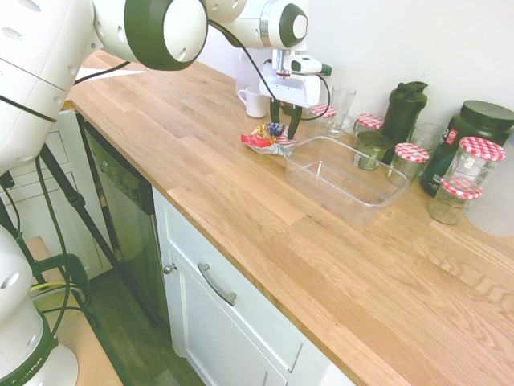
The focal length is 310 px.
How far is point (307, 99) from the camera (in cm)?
74.2
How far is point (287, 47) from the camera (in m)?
0.674
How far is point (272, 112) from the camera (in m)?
0.871
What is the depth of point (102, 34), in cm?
34.3
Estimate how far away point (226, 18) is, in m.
0.484
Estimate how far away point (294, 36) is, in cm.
65.3
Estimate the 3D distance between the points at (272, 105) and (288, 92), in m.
0.083
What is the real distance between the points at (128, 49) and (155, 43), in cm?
4.3
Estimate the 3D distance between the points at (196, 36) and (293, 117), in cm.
49.4
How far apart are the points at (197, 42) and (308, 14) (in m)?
0.472
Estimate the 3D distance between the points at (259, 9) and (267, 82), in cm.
21.7
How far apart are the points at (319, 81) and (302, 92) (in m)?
0.047
